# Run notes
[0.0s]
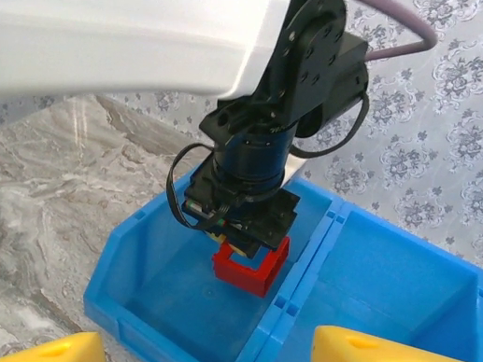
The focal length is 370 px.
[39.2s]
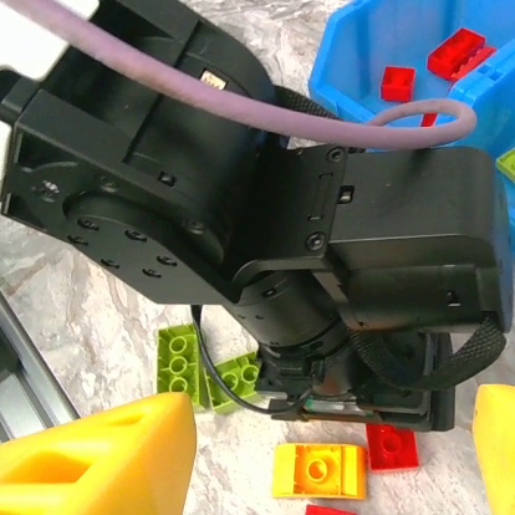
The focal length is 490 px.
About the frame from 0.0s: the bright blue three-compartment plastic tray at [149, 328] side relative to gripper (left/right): left
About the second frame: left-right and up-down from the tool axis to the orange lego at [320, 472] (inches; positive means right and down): (-0.2, +8.1)
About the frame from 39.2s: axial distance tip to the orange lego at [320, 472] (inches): 5.8
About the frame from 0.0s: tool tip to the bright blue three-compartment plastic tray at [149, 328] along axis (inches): 6.5
